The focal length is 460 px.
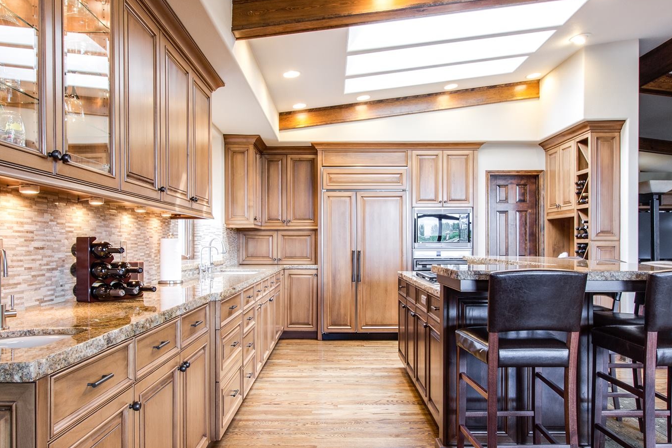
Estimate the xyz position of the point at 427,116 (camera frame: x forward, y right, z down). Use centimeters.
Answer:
(577, 112, -131)

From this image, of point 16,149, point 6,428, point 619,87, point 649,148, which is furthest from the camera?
point 649,148

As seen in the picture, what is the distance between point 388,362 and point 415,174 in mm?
2365

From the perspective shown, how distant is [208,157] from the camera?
3.53 m

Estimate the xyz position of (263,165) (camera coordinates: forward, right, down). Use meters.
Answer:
(6.00, -0.94, -0.73)

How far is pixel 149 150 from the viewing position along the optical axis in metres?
2.39

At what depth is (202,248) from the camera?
14.9 feet

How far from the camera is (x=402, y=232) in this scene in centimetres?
575

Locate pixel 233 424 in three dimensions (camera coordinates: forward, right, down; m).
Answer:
(3.03, -0.68, 1.35)

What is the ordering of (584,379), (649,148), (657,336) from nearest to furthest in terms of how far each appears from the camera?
(657,336), (584,379), (649,148)

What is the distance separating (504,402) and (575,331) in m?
0.73

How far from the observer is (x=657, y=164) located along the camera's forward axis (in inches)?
369

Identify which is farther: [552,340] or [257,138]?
[257,138]

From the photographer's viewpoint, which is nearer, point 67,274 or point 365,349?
point 67,274

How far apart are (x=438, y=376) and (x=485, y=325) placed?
480 millimetres

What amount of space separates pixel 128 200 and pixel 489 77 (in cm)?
440

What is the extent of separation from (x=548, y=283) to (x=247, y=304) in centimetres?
221

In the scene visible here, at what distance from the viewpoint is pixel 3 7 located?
1.40m

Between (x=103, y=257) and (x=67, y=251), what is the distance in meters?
0.16

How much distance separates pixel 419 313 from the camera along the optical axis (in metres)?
3.34

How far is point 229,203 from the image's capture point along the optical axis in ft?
17.7

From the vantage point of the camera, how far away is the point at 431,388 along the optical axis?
2.97 m

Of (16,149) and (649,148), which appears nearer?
(16,149)
